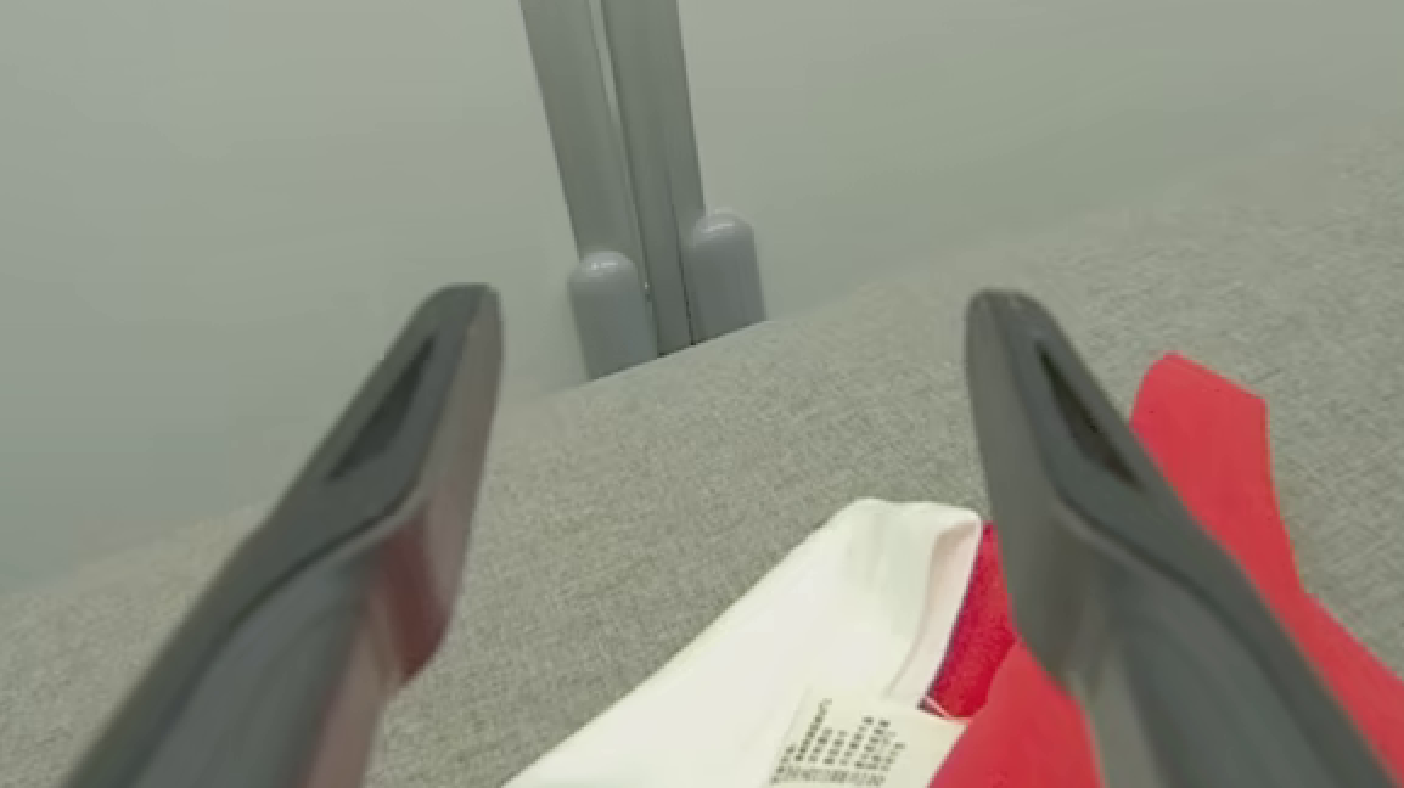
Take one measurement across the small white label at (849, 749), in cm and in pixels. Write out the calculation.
Actual size ≈ 2.8 cm
Edges: (781, 747), (946, 753)
Apparent size = √((946 - 781)² + (753 - 747)²) = 165 px
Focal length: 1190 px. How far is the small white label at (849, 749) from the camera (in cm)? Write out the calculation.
Distance from the camera = focal length · actual size / apparent size = 1190 · 2.8 / 165 = 20.2 cm
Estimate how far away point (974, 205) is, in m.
0.727
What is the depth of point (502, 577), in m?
0.274
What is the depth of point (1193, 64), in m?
0.733
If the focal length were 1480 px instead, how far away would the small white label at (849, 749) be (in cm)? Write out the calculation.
Distance from the camera = focal length · actual size / apparent size = 1480 · 2.8 / 165 = 25.1 cm
